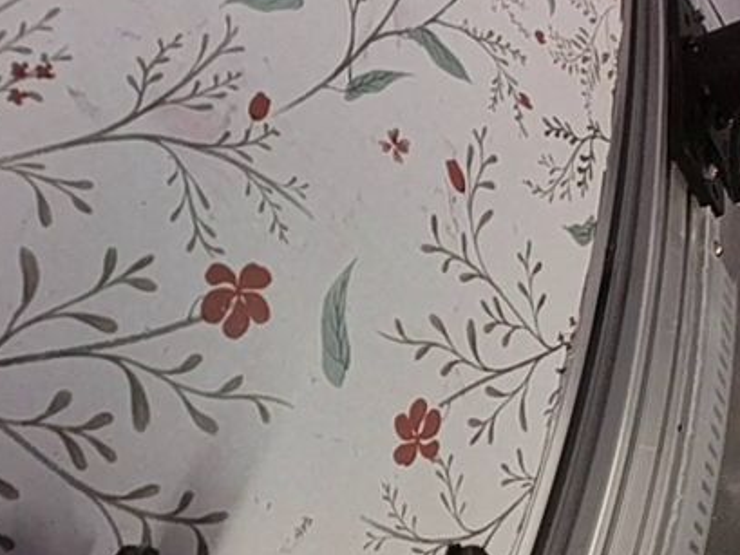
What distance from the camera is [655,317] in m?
0.274

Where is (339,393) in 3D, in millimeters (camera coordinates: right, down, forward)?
(-7, 28, 147)

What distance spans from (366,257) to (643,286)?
0.169 m

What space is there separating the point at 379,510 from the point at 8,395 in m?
0.093

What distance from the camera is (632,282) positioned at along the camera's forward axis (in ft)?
0.892

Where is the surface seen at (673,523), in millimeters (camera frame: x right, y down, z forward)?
(148, 116, 257)

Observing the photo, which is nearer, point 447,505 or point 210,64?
point 210,64

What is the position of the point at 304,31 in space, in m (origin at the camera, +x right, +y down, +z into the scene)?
(-0.017, -0.068, 0.160)

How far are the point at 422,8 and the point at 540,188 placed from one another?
0.254ft

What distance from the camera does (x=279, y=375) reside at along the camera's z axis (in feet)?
0.449

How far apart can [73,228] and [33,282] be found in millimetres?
14

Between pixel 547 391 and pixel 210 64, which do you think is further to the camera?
pixel 547 391

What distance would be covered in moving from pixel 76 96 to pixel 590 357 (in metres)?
0.223

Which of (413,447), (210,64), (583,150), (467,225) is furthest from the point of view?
(583,150)

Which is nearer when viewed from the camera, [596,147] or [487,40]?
[487,40]

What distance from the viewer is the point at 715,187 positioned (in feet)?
1.135

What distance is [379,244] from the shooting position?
0.164m

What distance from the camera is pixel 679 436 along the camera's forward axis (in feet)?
0.894

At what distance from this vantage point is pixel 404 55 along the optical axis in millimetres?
185

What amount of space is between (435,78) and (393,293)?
76 mm

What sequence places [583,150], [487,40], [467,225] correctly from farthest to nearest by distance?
1. [583,150]
2. [487,40]
3. [467,225]

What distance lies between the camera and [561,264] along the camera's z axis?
0.725 feet

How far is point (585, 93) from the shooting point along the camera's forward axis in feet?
0.867
